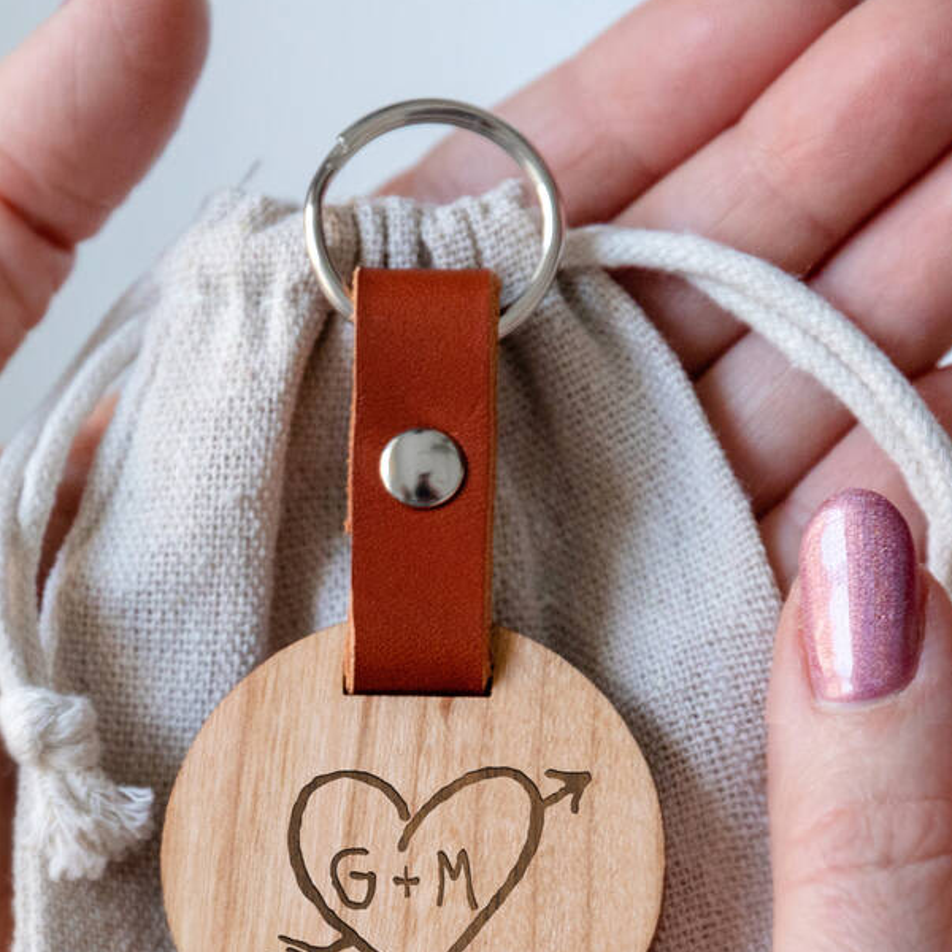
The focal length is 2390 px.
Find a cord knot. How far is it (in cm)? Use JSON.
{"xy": [70, 781], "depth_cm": 23.2}
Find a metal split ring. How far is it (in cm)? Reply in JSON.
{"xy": [468, 124], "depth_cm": 24.1}
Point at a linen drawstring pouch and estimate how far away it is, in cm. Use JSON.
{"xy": [278, 571], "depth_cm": 25.2}
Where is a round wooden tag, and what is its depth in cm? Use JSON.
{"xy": [414, 875], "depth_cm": 23.1}
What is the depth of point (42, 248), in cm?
26.6
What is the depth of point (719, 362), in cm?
26.2
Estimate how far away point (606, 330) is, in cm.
25.4
